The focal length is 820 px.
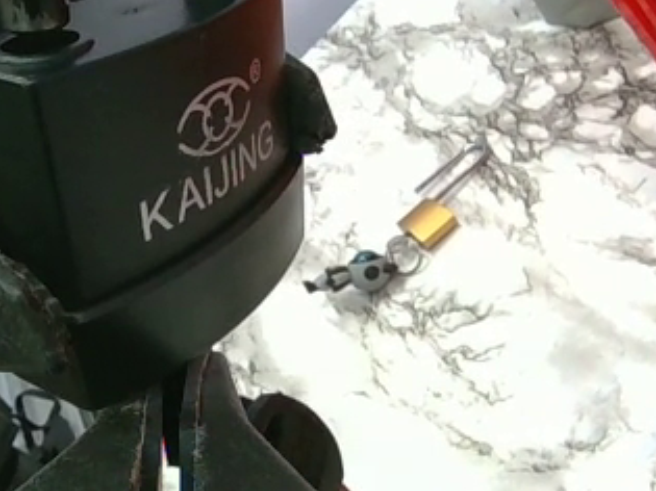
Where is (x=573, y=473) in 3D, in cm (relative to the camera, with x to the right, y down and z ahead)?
(10.8, 10.2, 37.9)

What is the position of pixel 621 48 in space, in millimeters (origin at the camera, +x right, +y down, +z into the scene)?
(179, -122, 534)

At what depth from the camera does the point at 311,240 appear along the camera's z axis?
0.600 metres

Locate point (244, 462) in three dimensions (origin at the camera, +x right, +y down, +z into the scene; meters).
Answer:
(-0.009, 0.024, 0.091)

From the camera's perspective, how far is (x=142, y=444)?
0.316 ft

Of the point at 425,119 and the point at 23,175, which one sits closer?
the point at 23,175

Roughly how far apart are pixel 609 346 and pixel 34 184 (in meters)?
0.364

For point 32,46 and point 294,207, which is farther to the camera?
point 294,207

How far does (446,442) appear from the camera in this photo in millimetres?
427

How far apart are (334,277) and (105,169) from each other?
0.418 meters

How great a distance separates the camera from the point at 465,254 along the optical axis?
50.3 centimetres

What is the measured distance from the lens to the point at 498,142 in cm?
54.8

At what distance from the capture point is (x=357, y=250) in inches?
22.12

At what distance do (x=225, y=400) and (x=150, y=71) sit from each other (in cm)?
4.7

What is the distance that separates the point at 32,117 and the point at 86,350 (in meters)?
0.031

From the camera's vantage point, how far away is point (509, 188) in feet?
1.690

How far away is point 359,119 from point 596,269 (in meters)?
0.270

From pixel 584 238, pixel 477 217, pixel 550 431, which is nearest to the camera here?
pixel 550 431

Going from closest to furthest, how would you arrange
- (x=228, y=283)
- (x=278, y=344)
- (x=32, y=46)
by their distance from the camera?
(x=32, y=46), (x=228, y=283), (x=278, y=344)

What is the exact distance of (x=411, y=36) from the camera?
0.693 meters

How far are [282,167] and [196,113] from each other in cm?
3.1

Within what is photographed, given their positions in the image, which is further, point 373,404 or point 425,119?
point 425,119

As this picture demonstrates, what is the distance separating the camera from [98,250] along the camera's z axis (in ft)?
0.321
